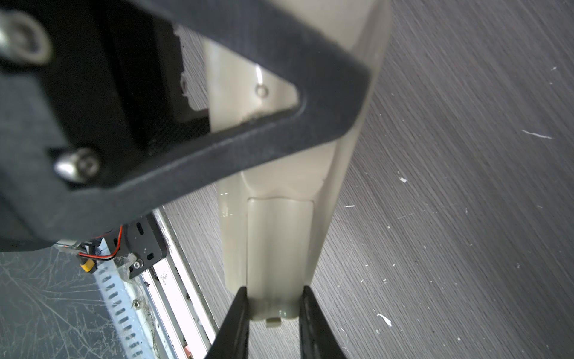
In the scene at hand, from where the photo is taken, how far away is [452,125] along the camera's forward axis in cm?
19.6

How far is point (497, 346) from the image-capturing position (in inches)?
7.39

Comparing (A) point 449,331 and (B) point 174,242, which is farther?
(B) point 174,242

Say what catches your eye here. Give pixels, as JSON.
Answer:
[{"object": "translucent battery cover", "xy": [279, 242]}, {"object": "remote control", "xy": [313, 173]}]

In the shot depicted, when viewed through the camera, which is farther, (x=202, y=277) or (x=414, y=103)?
(x=202, y=277)

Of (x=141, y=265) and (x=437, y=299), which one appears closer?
(x=437, y=299)

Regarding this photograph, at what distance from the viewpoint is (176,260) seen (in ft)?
0.836

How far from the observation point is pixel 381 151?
208 millimetres

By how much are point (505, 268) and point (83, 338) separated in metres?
0.503

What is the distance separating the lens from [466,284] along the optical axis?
0.193 metres

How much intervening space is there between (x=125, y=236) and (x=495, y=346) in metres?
0.410

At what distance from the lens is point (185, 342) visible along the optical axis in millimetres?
253

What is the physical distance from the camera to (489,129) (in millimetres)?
190

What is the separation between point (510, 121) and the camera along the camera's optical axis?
186 mm

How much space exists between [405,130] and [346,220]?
105 mm

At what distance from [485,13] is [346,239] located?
0.242 meters

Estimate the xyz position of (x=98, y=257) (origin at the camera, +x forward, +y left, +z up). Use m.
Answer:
(0.226, 0.197, -0.080)

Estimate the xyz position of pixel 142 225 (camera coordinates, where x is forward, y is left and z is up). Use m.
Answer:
(0.252, 0.164, -0.051)
